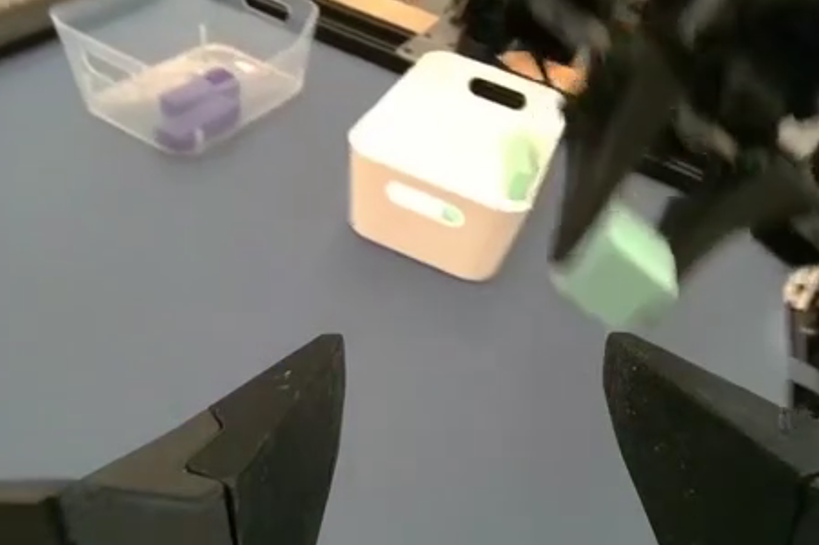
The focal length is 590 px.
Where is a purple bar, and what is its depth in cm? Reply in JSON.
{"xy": [211, 117], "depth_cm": 48.0}
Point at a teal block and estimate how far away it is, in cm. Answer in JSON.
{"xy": [616, 278], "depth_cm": 14.3}
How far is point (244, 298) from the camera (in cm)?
39.7
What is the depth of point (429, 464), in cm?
33.8
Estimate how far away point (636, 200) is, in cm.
56.4
